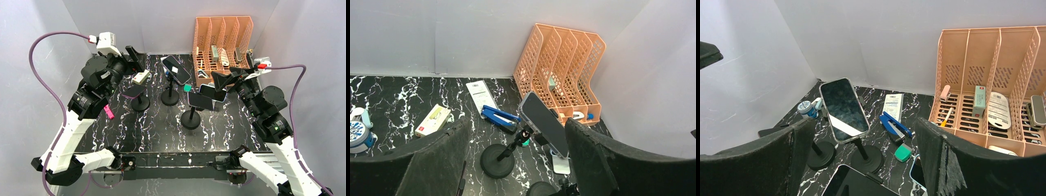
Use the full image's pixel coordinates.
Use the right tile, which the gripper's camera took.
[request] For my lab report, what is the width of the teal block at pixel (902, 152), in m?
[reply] 0.056 m
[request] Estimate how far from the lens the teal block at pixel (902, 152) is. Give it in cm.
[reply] 57.2 cm
